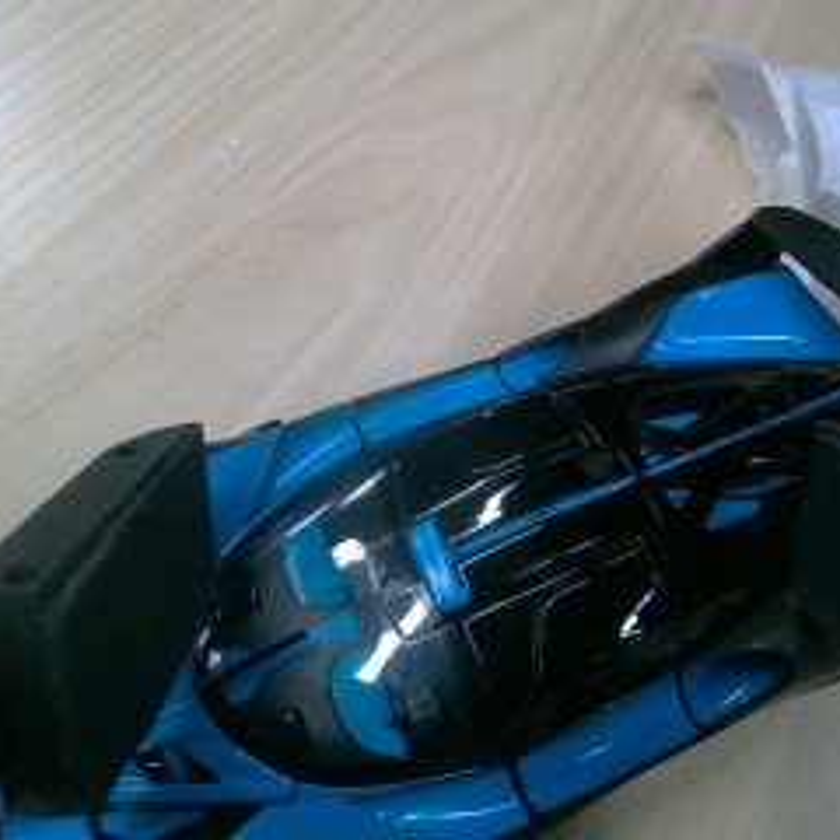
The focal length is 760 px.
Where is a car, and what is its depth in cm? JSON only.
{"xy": [505, 614], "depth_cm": 8.6}
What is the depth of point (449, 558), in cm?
8.7
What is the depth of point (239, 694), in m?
0.087
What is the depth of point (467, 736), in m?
0.093
